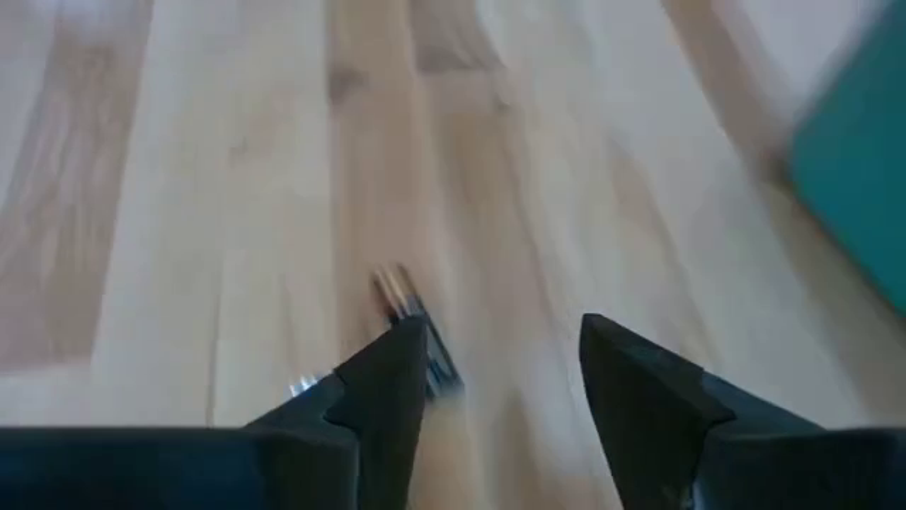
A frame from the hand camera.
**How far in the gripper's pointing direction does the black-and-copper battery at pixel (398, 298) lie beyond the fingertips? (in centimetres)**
It's 5.9 centimetres.

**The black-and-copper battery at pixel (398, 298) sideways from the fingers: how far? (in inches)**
Close to 1.3 inches left.

